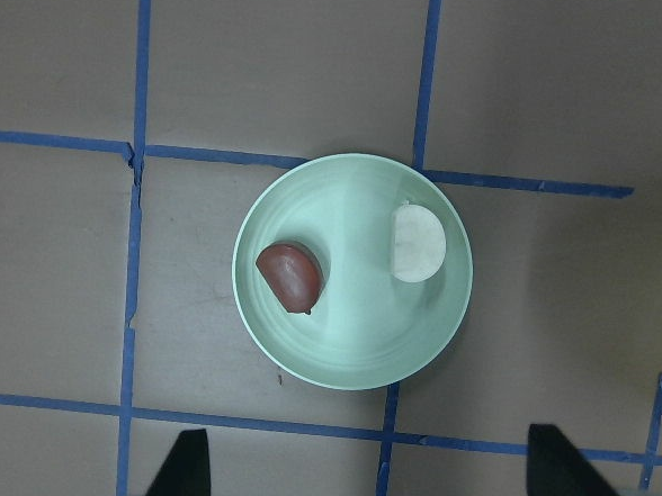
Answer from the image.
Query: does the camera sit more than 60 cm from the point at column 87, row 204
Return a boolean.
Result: False
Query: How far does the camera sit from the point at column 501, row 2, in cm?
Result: ~43.4 cm.
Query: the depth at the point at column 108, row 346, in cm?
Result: ~47.0 cm.
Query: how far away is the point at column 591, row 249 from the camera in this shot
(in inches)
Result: ~18.0 in.
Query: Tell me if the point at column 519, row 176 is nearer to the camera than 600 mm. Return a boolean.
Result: True
